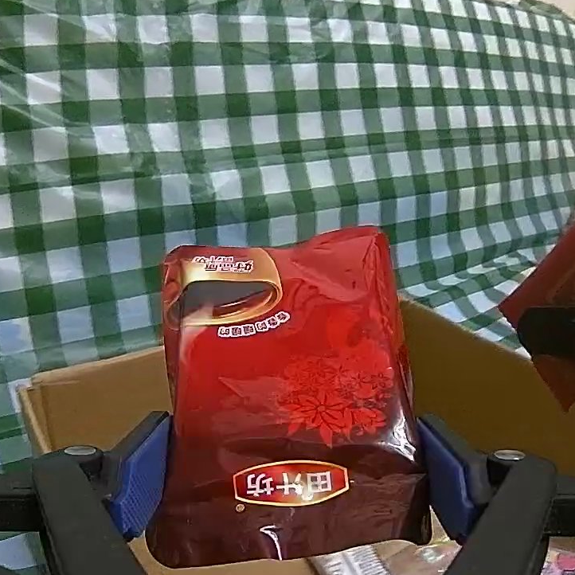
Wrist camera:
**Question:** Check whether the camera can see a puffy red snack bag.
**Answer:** yes

